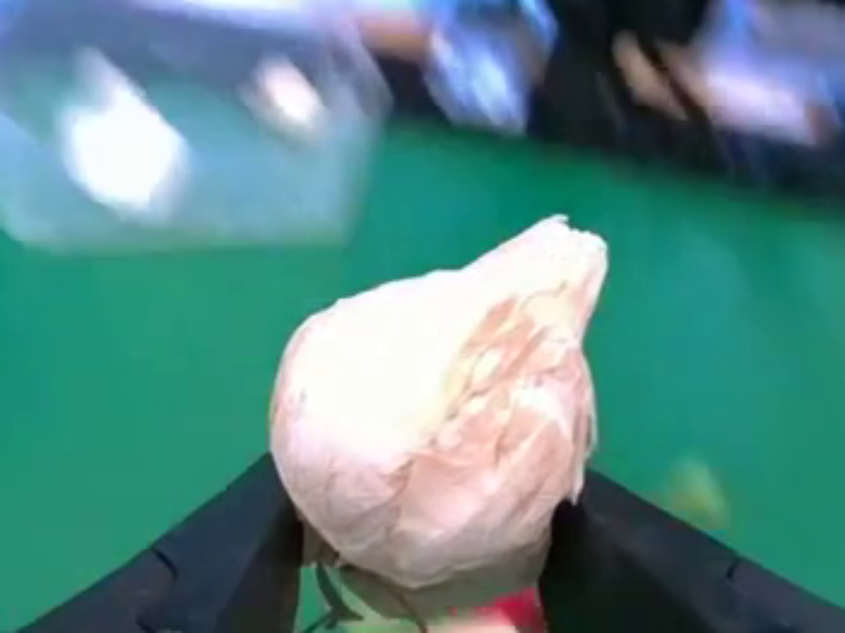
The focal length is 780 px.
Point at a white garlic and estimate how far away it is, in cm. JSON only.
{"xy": [444, 415], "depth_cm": 8.6}
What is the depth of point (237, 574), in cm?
6.9
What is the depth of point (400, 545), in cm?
8.6
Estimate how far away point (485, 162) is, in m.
0.498
